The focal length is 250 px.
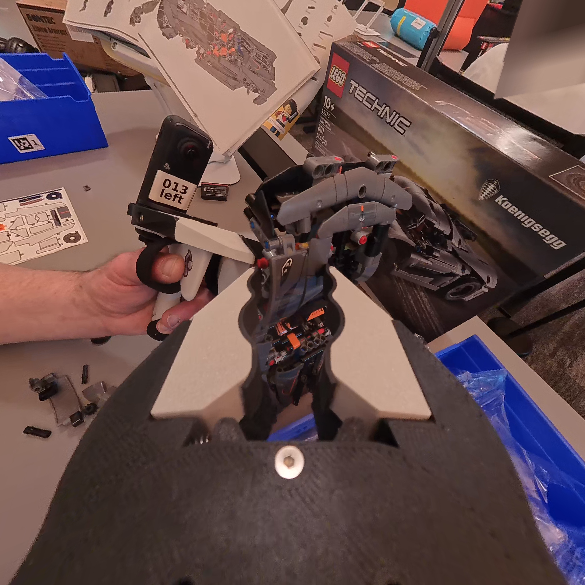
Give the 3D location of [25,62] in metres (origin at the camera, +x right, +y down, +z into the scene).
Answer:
(-0.568, -0.489, 0.522)

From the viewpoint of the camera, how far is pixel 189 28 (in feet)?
1.18

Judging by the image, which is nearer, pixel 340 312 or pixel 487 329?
pixel 340 312

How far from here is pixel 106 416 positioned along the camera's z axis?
0.06 metres

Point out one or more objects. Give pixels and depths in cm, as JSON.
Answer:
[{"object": "box", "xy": [459, 177], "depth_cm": 25.5}, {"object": "manual", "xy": [228, 63], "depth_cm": 37.9}, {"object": "table", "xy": [104, 196], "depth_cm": 47.7}, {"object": "car", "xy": [319, 240], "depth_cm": 13.8}]

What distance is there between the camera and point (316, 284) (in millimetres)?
156

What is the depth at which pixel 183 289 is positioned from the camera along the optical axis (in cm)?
18.8

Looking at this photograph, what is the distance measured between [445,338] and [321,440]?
288mm

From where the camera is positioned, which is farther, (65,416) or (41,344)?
(41,344)

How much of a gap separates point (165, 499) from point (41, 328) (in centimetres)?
32.3

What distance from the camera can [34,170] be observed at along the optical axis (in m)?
0.48

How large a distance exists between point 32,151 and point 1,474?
0.57 metres

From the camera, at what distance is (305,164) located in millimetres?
132

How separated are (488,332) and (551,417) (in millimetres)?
141

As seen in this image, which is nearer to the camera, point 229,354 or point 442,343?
point 229,354

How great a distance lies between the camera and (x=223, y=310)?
97 millimetres

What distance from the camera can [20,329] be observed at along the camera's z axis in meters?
0.26

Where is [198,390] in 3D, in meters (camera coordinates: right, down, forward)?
(-0.026, 0.027, 0.067)
